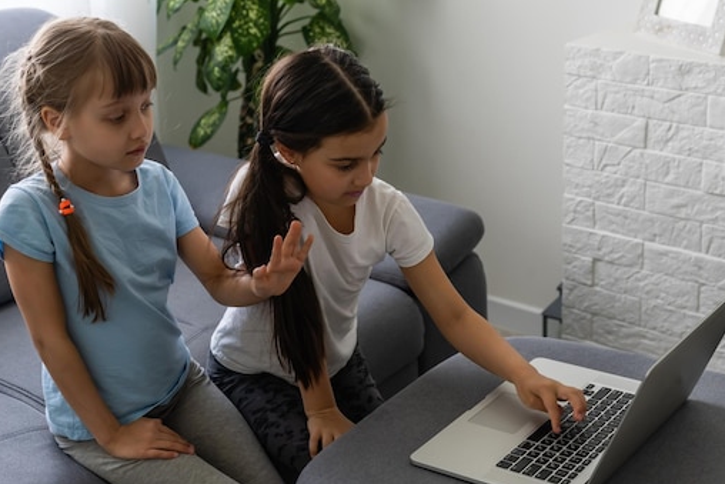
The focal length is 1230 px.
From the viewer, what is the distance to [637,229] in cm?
264

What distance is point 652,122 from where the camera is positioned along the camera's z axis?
2528 millimetres

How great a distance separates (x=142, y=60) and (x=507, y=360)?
667 millimetres

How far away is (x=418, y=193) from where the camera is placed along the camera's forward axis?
10.8ft

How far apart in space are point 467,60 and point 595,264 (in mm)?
635

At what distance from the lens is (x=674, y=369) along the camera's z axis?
1.54 meters

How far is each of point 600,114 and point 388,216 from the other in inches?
35.3

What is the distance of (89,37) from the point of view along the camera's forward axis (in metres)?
1.69

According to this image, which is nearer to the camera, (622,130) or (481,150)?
(622,130)

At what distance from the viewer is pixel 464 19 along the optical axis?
3007 millimetres

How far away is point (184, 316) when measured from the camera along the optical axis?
2.21m

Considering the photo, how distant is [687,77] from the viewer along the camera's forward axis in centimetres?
243

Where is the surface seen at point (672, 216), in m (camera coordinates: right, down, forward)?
(0.65, -0.05, 2.57)

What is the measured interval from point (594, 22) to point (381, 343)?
1041mm

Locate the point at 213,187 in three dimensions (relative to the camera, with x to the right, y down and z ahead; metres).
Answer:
(-0.31, -0.11, 2.59)

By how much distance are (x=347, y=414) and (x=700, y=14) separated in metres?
1.16

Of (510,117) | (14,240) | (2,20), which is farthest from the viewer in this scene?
(510,117)

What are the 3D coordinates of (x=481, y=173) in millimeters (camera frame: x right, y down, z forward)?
(302, -174, 3120)

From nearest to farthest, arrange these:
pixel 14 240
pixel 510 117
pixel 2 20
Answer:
pixel 14 240 → pixel 2 20 → pixel 510 117

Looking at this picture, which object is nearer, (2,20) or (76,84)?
(76,84)

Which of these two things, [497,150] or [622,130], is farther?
[497,150]

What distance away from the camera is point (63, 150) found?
1.75 meters

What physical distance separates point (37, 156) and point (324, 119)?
1.31ft
